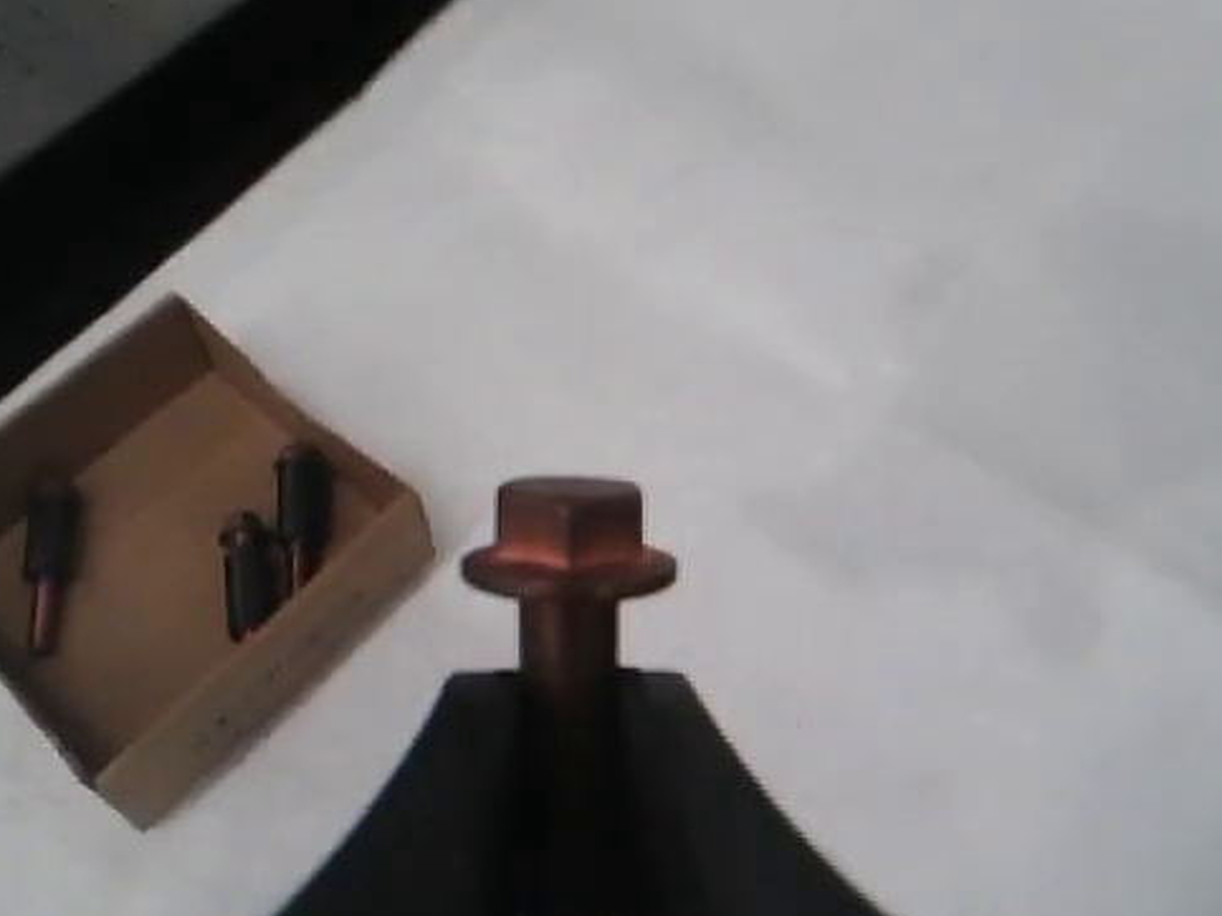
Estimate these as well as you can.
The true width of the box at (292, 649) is 15.1cm.
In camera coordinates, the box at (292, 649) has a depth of 45.6cm.
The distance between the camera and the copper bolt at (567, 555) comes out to 10.9cm.
